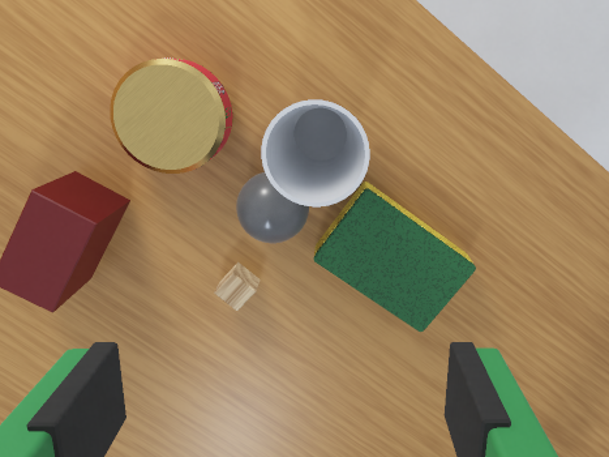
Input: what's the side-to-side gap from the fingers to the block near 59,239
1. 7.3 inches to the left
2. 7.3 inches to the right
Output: 1. 7.3 inches to the left
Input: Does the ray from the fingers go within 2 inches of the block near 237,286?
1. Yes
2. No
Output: 2. No
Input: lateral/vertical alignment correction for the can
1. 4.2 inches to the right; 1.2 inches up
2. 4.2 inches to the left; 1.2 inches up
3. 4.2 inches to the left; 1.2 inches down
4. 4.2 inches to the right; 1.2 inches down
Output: 2. 4.2 inches to the left; 1.2 inches up
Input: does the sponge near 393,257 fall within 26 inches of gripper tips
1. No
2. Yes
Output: 2. Yes
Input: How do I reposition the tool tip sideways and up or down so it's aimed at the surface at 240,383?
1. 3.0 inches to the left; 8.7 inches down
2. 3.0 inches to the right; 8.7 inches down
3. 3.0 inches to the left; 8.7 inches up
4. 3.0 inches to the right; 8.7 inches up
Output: 1. 3.0 inches to the left; 8.7 inches down
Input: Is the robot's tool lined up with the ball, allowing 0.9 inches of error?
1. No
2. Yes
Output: 1. No
